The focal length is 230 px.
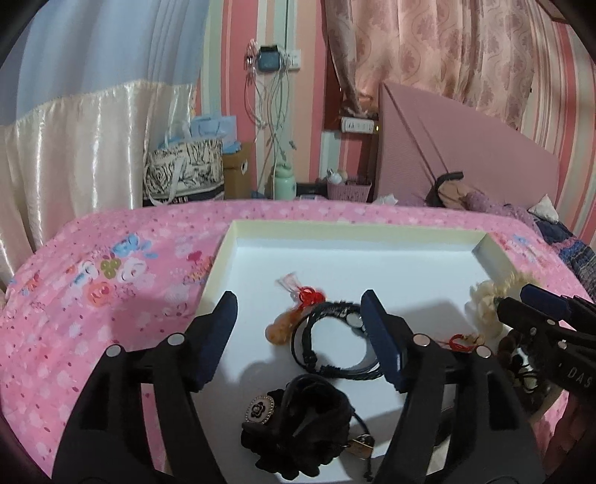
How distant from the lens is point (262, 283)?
0.675 feet

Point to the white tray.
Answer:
(495,250)

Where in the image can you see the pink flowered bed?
(93, 298)

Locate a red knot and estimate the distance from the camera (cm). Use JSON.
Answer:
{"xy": [310, 296], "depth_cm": 18.1}

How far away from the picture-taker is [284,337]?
0.16 metres

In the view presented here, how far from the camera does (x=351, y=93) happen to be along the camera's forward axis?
81.0 centimetres

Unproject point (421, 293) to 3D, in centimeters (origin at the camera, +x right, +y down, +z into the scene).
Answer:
(12.1, 5.5, 19.8)

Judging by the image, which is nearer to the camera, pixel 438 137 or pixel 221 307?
pixel 221 307

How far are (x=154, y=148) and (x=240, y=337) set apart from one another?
670mm

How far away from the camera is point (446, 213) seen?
0.33 meters

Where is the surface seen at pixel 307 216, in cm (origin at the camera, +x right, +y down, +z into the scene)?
(1.2, -2.7, 30.0)

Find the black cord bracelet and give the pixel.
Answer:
(335, 346)

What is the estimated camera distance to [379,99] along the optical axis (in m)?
0.80

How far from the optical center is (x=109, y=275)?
18.1 cm

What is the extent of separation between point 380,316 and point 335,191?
0.93 metres

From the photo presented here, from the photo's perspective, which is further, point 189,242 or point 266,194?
point 266,194

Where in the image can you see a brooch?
(298, 421)

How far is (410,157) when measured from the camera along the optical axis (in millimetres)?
867

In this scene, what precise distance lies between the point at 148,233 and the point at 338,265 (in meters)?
0.23

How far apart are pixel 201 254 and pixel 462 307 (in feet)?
0.92

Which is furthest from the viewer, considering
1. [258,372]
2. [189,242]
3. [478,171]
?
[478,171]

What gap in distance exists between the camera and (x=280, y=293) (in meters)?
0.20
